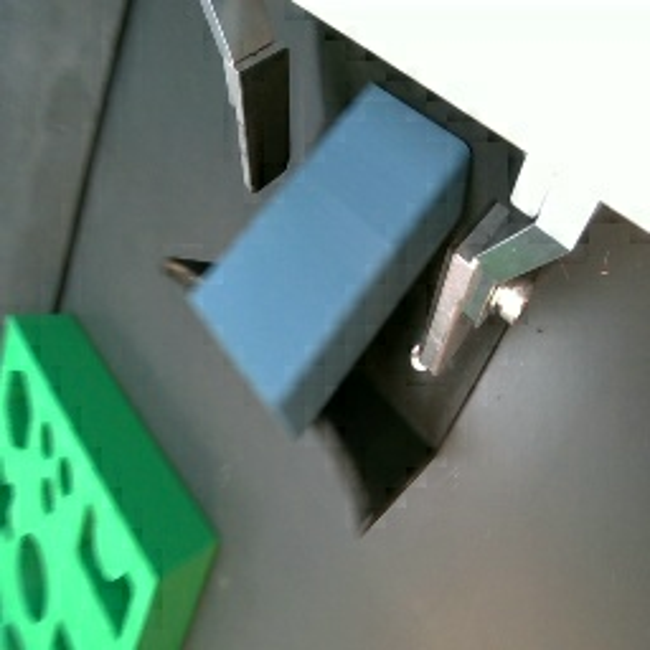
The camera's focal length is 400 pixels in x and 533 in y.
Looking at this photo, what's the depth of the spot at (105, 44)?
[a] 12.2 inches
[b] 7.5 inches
a
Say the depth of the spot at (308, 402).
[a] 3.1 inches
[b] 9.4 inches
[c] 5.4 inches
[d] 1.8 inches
c
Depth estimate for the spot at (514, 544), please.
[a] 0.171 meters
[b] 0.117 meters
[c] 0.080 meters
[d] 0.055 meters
a
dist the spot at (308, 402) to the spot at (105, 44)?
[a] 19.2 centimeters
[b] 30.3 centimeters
b
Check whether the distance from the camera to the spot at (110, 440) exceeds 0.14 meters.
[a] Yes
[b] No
a
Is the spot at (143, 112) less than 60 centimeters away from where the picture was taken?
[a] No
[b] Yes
b
